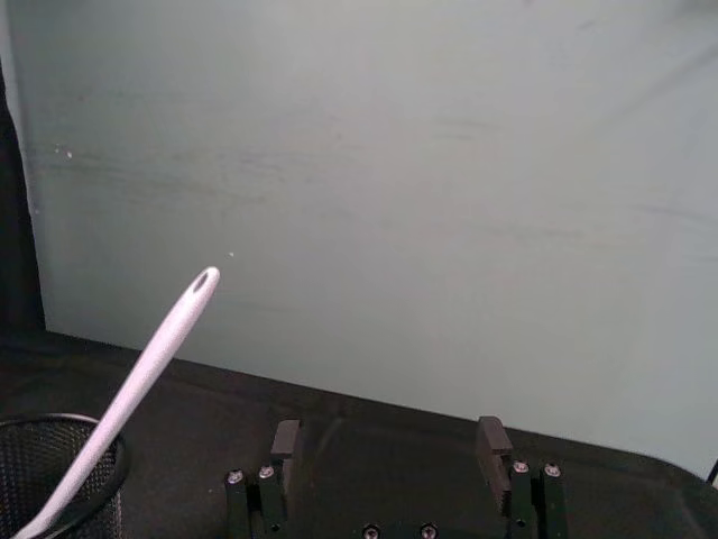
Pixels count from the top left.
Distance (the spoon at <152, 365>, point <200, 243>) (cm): 61.1
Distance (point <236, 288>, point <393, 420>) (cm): 46.6
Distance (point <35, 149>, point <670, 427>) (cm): 118.4
